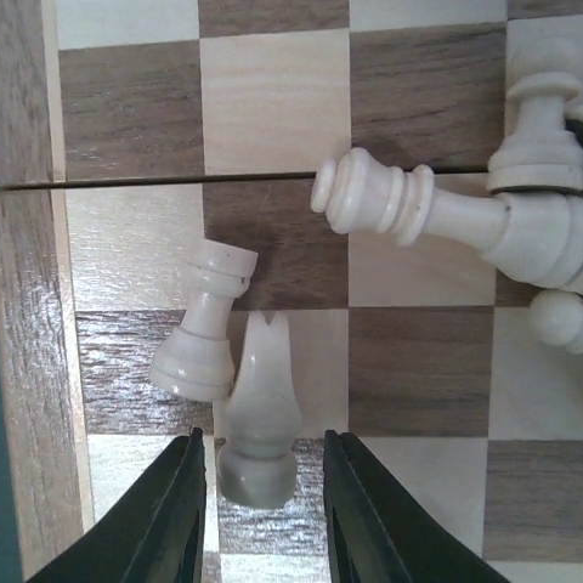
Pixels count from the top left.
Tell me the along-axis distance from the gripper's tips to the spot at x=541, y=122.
roughly 0.7 inches
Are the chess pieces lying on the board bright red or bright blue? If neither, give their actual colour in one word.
Cream
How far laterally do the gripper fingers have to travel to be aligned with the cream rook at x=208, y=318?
left by 0.4 inches
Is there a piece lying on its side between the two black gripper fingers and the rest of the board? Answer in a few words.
Yes, there is one.
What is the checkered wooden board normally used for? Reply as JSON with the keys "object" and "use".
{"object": "checkered wooden board", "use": "playing chess"}
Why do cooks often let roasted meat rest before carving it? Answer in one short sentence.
Resting helps the meat keep its juices when it is cut.
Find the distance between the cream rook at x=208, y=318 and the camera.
roughly 3.7 inches
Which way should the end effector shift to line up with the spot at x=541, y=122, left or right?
right
